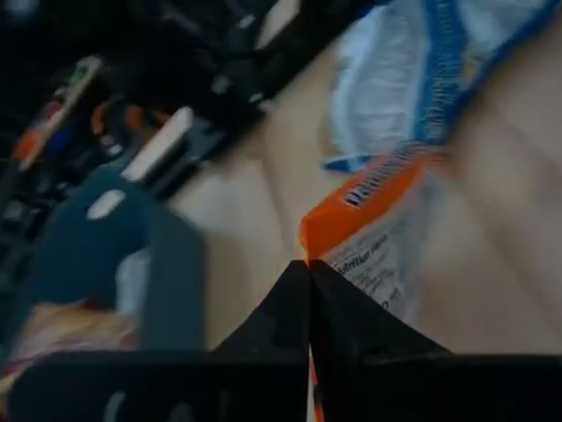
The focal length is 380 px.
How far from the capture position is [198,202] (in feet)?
1.511

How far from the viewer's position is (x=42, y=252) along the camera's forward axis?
1.391 ft

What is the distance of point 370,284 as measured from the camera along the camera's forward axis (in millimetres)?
124

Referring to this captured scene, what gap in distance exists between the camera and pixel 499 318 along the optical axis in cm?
19.6

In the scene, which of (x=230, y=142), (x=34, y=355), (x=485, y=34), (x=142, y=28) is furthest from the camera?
(x=230, y=142)

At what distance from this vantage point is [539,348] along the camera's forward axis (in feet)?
0.590

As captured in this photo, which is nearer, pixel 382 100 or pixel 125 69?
pixel 382 100

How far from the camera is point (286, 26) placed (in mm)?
434

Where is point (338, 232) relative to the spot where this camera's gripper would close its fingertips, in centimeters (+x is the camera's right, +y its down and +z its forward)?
(0.8, -1.4, 0.6)

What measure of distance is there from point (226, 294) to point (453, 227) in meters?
0.208

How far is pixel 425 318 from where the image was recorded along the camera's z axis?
0.222 metres

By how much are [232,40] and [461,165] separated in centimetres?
34.0

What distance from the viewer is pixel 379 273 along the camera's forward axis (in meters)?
0.128

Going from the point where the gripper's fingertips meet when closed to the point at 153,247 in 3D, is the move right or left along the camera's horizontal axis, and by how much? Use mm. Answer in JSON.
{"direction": "left", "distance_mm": 122}

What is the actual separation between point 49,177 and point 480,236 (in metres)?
3.020

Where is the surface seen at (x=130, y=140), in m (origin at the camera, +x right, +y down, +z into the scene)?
(-0.804, -0.378, 2.020)

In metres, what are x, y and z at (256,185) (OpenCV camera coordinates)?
(-0.025, -0.026, 0.392)

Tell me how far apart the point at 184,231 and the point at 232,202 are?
61mm

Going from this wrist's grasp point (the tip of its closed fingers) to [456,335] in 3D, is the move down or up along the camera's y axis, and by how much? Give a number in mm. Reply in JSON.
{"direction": "down", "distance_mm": 48}

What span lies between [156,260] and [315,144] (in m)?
0.178

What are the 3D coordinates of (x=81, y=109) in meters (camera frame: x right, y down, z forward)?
(-1.327, -0.672, 2.502)

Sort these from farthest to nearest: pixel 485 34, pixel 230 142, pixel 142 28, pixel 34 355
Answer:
pixel 230 142 > pixel 142 28 > pixel 34 355 > pixel 485 34

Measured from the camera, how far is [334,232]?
115 mm

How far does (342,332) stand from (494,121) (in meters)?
0.232

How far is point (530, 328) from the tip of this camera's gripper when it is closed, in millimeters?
142

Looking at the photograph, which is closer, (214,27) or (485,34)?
(485,34)

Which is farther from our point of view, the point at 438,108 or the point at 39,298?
the point at 39,298
